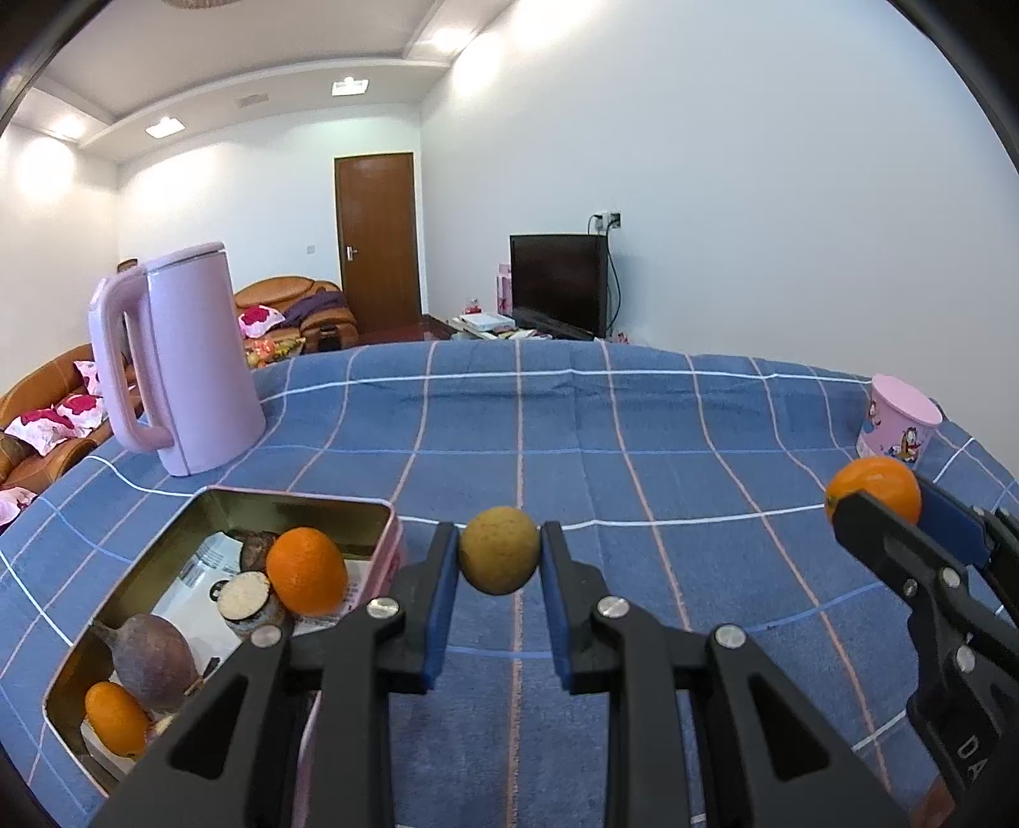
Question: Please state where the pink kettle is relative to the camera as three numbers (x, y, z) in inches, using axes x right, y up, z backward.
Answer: (-11.0, 1.9, -10.9)

